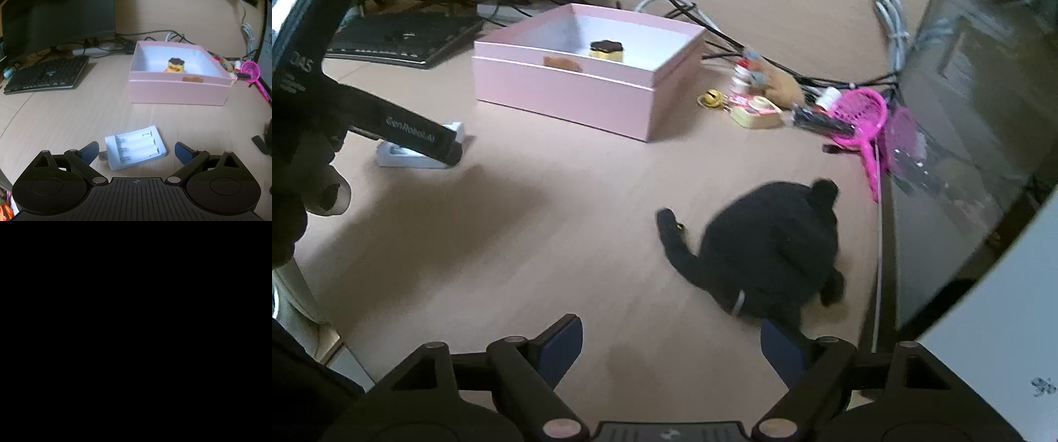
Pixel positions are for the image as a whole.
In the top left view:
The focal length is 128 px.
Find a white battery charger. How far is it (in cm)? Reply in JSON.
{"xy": [136, 147], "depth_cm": 15.6}
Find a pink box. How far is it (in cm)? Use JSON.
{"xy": [178, 90], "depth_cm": 21.3}
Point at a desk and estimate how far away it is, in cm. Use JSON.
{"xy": [68, 115], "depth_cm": 23.0}
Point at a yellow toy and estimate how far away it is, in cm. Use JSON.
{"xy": [176, 65], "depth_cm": 27.4}
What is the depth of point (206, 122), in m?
0.205
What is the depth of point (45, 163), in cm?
7.4
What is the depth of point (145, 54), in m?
0.352
